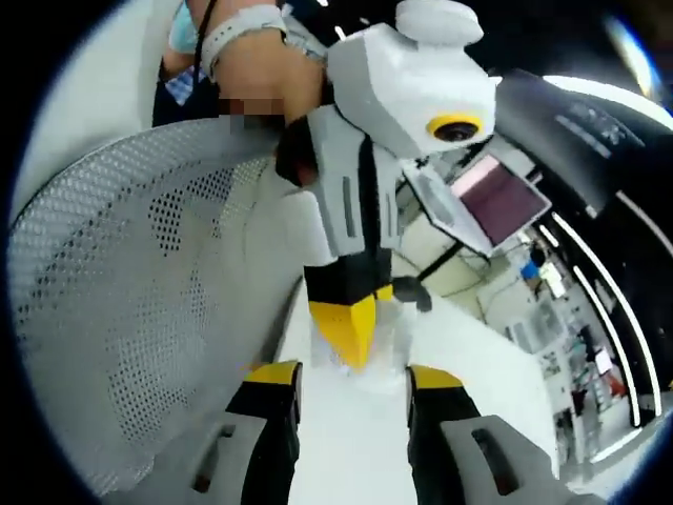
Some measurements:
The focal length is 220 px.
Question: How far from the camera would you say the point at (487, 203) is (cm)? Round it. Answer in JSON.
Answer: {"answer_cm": 58}

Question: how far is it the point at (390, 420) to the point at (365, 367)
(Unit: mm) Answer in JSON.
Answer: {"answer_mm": 175}

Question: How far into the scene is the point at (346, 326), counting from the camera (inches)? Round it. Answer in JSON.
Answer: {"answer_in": 4}

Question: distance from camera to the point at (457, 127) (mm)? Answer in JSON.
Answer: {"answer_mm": 73}

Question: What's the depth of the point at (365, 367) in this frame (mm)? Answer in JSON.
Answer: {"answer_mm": 117}

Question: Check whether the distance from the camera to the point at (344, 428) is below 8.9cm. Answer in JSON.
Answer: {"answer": false}

